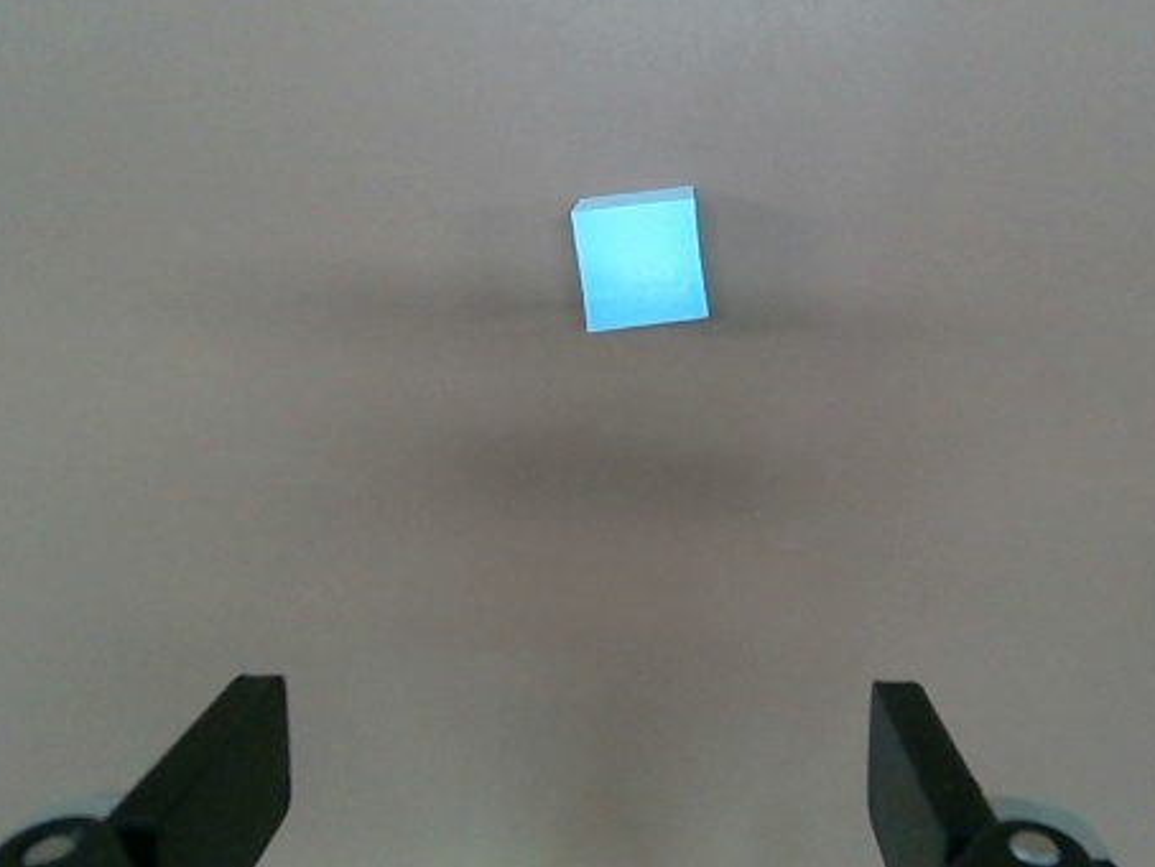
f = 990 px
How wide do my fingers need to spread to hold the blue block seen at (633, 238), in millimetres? 59
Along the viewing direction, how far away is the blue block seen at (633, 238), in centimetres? 48.0
